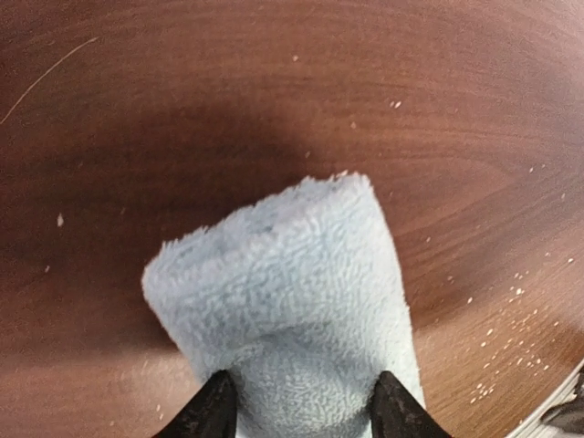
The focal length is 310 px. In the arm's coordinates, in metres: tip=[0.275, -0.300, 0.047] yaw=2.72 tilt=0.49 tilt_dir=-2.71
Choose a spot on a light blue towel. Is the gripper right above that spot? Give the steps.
Light blue towel: at (283, 296)
Going straight down, the gripper lands at: (303, 387)
Gap right in the image: about -0.007 m
Gap up in the image: about 0.035 m
Image right, in the arm's axes = (cos(yaw), sin(yaw)) = (cos(2.72), sin(2.72)) = (-0.912, 0.409)
Image up, in the arm's axes = (-sin(yaw), cos(yaw)) = (-0.409, -0.912)
Move = gap right * image right + gap up * image up = -0.007 * (-0.912, 0.409) + 0.035 * (-0.409, -0.912) = (-0.008, -0.035) m
Goal = tip + move = (0.275, -0.300) + (-0.008, -0.035) = (0.267, -0.335) m
Distance to move = sqrt((-0.008)^2 + (-0.035)^2) = 0.036 m
Lined up (within 0.02 m)? 0.036 >= 0.02, so no
